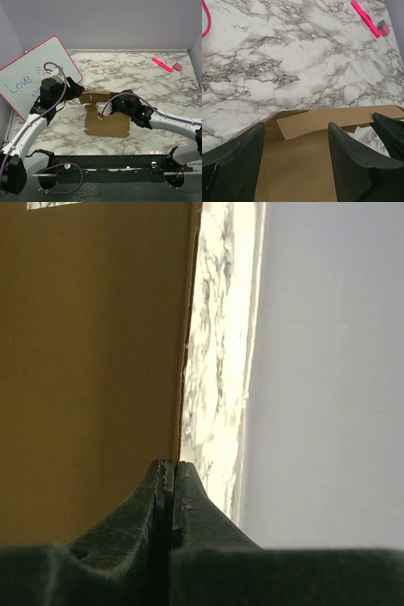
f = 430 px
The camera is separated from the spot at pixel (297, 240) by 59 cm.
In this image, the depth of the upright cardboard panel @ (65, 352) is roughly 19 cm.
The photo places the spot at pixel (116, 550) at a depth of 7 cm.
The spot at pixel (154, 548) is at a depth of 7 cm.
